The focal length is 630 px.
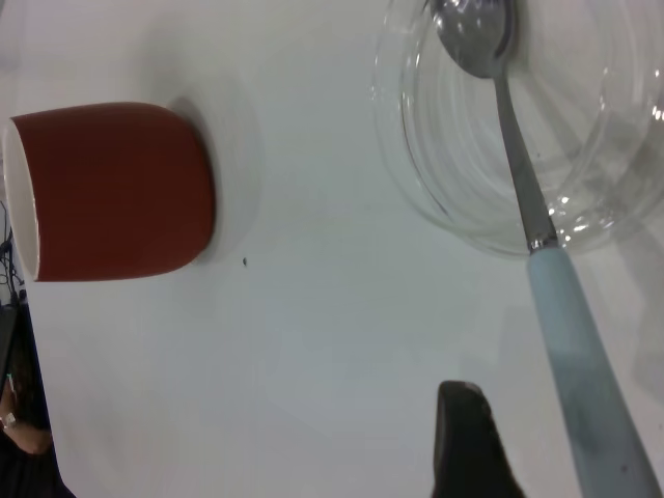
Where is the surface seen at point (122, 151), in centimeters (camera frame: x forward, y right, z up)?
(30.6, -9.8, 4.9)

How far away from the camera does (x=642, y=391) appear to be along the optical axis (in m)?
0.158

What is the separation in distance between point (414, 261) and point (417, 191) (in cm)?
2.5

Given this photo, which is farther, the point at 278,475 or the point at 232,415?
the point at 232,415

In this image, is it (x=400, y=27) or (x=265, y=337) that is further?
(x=265, y=337)

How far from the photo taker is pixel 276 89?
273mm

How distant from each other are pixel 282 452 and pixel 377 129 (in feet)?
0.582

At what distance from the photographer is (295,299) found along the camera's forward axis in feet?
0.940

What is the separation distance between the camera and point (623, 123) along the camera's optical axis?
0.152m

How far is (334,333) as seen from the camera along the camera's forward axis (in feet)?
0.869

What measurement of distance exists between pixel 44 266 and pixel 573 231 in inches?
9.40

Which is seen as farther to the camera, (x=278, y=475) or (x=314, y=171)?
(x=278, y=475)

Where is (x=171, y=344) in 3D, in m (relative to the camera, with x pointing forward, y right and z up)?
(0.429, -0.105, -0.061)

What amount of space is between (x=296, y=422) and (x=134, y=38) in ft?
0.843

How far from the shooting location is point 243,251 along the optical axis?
320 mm

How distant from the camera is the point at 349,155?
0.782ft

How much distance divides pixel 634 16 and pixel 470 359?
10.8 centimetres

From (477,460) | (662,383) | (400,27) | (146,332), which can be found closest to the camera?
(477,460)

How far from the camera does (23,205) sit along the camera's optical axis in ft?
1.120

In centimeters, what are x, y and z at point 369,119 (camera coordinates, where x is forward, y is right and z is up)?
(22.6, 1.6, 4.8)

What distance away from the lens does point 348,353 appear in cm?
25.8

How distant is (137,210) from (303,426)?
0.431ft

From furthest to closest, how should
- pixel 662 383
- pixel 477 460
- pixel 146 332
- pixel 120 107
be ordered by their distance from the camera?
pixel 146 332
pixel 120 107
pixel 662 383
pixel 477 460
